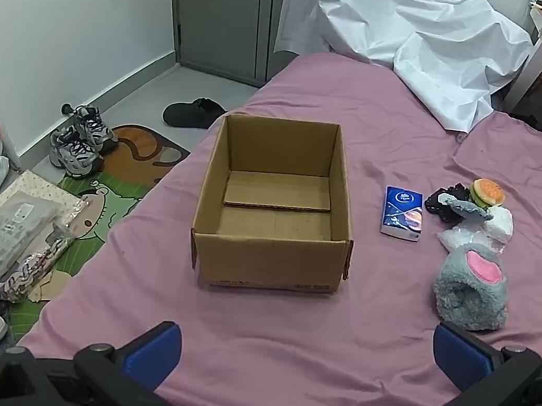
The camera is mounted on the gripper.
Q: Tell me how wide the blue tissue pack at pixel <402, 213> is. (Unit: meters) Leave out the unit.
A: 0.051
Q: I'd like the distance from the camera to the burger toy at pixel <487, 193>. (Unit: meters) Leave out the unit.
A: 0.517
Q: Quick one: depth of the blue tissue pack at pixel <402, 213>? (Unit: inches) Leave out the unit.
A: 19.0
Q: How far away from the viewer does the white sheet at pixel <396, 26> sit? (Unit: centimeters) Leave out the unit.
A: 82.1
